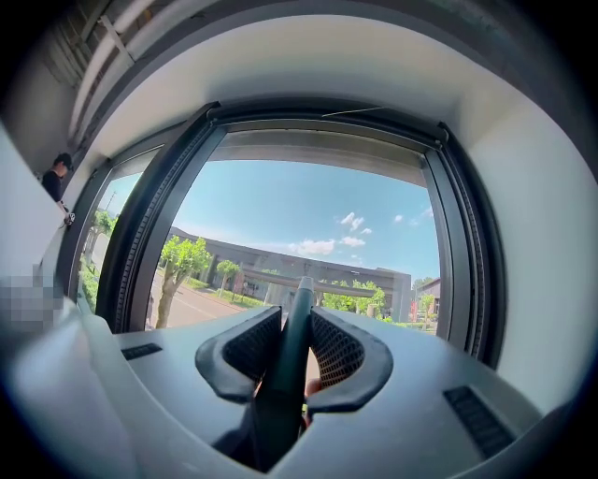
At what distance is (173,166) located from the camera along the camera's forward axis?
0.309m

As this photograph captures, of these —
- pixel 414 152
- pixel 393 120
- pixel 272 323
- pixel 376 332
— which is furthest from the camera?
pixel 414 152

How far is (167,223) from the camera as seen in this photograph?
321 millimetres

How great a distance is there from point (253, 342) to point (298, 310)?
50 mm

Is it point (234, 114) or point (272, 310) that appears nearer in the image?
point (272, 310)

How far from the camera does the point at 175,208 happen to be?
13.31 inches

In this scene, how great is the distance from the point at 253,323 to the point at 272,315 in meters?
0.020

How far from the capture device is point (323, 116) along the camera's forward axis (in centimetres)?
32.6

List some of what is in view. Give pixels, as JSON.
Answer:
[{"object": "blade", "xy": [323, 288]}]

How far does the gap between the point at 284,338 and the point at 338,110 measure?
19.83 inches

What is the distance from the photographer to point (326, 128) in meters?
0.371

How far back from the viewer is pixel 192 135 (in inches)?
13.92

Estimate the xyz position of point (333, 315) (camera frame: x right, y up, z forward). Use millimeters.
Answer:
(24, -53, 86)

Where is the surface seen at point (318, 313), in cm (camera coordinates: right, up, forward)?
(1.5, -5.5, 9.3)

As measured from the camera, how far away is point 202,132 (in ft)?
1.207

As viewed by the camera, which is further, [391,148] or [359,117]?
[391,148]

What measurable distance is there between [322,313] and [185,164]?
0.523 metres

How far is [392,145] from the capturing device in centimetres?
36.8
